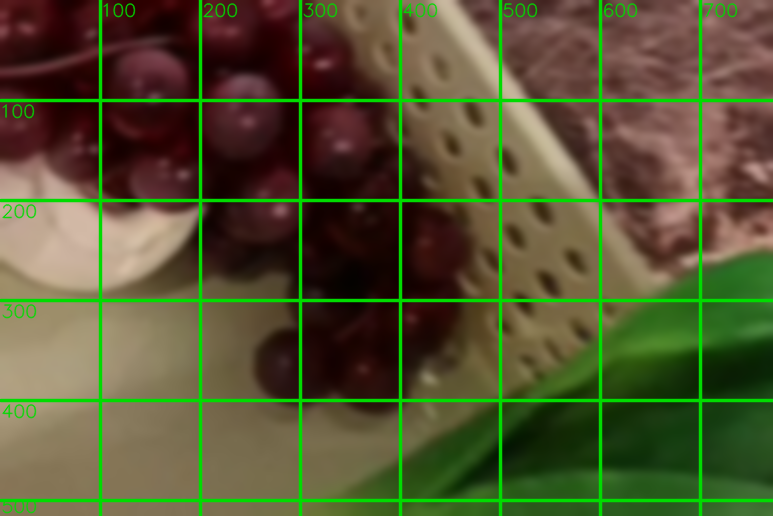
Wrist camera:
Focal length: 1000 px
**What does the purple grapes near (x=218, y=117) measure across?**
19 millimetres.

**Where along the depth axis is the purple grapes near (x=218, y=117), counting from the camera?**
212 millimetres.

